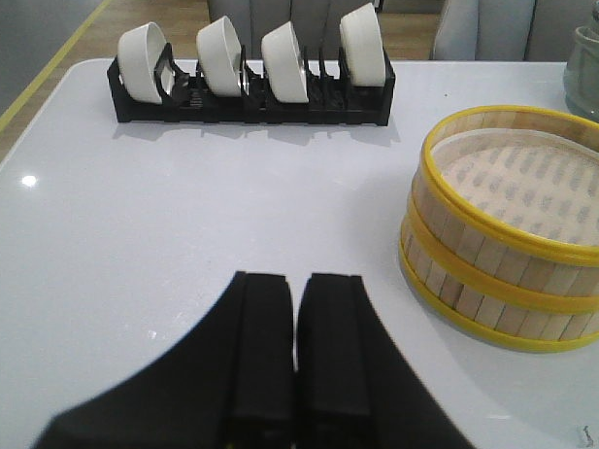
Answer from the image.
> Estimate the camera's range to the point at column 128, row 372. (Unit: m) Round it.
0.41
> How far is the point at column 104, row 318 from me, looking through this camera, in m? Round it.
0.45
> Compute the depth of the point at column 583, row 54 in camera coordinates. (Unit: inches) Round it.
27
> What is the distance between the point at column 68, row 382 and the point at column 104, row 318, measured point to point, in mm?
64
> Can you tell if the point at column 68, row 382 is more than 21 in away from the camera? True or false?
False
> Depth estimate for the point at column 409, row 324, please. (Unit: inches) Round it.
18
